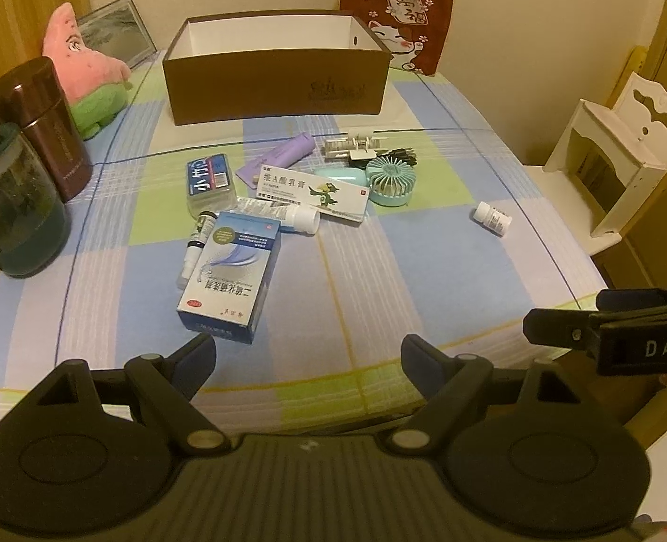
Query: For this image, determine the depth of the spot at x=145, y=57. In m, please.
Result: 0.620
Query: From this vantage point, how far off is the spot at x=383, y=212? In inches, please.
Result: 16.5
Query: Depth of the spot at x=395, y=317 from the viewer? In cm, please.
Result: 33.7
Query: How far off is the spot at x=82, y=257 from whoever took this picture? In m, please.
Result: 0.335
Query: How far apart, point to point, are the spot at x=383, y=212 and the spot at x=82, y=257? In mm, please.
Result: 367
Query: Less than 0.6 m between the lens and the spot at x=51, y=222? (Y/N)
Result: Y
